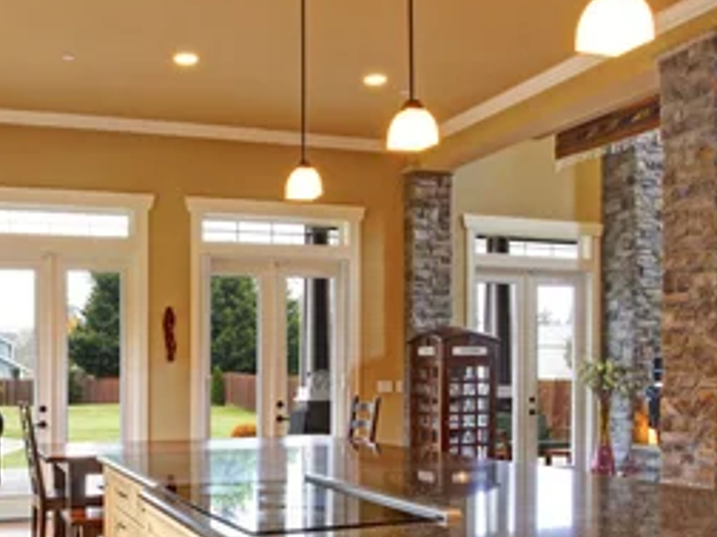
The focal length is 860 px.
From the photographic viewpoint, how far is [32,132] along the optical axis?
22.2 feet

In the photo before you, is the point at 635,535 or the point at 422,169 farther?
the point at 422,169

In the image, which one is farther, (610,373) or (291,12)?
(610,373)

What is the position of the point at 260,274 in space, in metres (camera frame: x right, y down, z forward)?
(-0.88, 0.06, 7.55)

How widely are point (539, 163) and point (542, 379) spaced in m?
2.14

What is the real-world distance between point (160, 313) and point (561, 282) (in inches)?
166

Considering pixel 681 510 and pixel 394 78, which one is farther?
pixel 394 78

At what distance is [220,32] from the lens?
5.50 meters

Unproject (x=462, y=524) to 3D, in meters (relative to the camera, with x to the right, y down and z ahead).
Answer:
(0.25, 0.63, 2.10)

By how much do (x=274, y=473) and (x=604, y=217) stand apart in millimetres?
6846

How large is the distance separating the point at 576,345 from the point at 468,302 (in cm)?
127

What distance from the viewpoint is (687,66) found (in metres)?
5.38

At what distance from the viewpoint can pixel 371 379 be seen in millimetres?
7813

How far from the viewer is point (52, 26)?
17.1ft

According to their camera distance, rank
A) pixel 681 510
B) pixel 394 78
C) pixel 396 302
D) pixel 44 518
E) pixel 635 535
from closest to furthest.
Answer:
1. pixel 635 535
2. pixel 681 510
3. pixel 44 518
4. pixel 394 78
5. pixel 396 302

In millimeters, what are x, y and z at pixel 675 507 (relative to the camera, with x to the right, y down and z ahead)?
(854, 663, 2451)

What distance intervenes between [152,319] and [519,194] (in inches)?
155

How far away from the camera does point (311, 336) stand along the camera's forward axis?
7737 mm

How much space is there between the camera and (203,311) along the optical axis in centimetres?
721

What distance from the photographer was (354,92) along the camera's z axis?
6.80 m

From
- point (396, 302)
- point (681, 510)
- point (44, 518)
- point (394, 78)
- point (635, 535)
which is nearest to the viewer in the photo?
point (635, 535)

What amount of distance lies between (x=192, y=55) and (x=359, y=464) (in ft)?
11.4

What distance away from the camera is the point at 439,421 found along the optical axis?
23.9 ft
